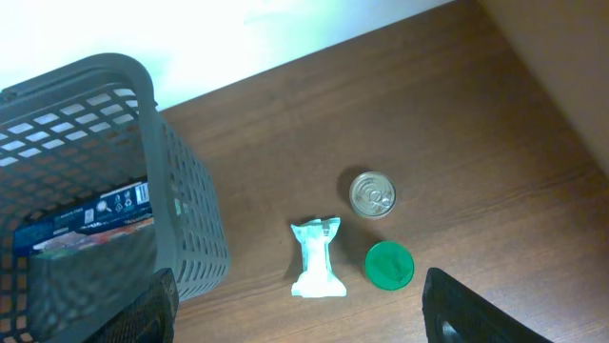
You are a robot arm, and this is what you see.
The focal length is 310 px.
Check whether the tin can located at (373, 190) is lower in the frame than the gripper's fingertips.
No.
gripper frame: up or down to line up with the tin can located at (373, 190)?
Down.
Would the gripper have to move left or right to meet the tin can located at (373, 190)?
Right.
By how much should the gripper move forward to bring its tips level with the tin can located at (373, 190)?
375mm.
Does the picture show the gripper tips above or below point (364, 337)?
Above.
